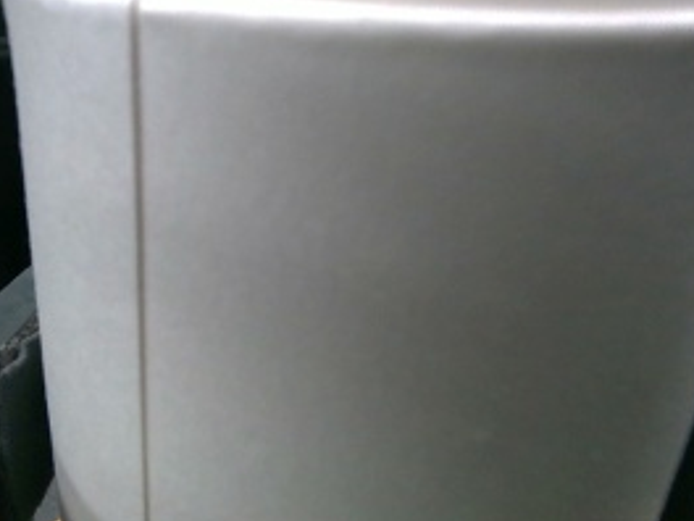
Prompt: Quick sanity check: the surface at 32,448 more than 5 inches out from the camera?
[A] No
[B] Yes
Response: A

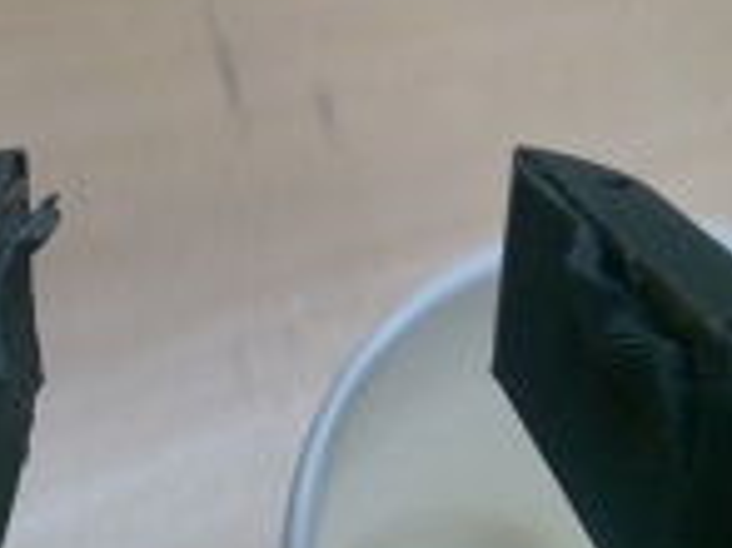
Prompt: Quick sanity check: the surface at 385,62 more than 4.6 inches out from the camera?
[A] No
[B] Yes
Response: B

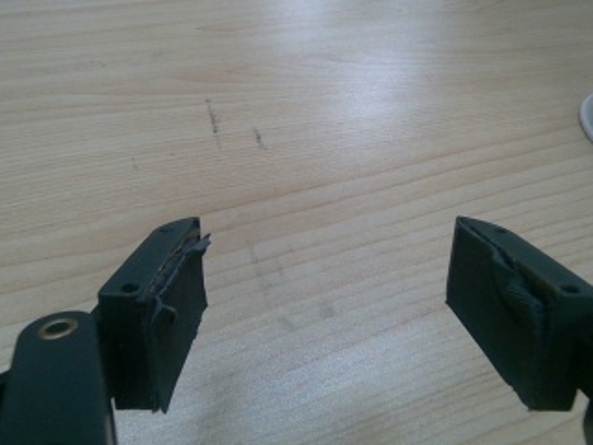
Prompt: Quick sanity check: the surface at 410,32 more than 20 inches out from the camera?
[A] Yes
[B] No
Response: B

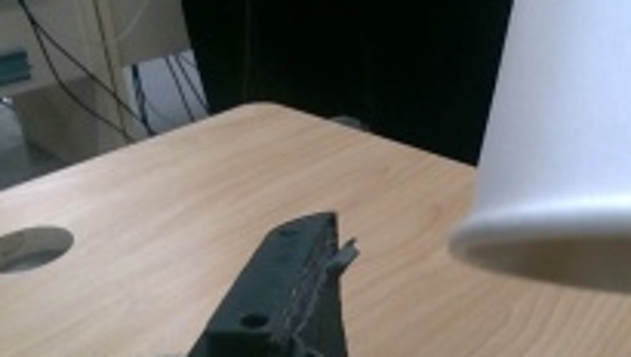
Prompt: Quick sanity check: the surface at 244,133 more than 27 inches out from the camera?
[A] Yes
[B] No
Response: B

